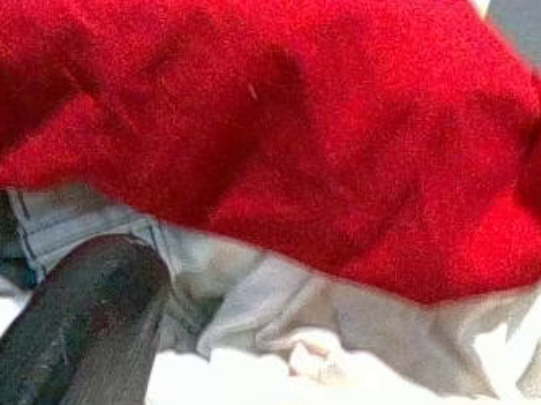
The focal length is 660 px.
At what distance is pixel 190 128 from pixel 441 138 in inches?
2.89

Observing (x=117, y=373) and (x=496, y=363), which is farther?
(x=496, y=363)

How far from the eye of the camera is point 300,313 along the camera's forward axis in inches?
8.74

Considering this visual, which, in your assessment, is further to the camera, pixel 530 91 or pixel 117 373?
pixel 530 91

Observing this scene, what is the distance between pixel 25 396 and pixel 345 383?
168mm

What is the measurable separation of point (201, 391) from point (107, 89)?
0.308 feet

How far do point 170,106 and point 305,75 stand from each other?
3.6 cm

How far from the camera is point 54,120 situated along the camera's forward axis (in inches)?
6.36

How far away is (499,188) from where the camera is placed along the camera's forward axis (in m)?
0.199

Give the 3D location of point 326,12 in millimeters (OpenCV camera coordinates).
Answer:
(15, -52, 179)

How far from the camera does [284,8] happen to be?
0.574 ft

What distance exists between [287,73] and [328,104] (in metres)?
0.014

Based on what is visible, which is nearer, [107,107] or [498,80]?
[107,107]

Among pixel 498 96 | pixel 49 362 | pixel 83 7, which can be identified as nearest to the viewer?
pixel 49 362

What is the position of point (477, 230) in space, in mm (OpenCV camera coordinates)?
(63, 9, 194)

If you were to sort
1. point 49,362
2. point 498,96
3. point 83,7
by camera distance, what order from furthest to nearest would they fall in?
1. point 498,96
2. point 83,7
3. point 49,362

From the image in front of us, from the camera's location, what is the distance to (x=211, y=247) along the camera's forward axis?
0.731ft

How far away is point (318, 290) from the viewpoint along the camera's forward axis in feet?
0.713

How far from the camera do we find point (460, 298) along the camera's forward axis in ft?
0.634

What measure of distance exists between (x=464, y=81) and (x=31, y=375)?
161mm

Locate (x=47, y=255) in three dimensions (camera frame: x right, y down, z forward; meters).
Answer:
(-0.064, 0.015, 0.193)

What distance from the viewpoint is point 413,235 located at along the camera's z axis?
188 mm

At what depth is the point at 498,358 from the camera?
0.811 ft
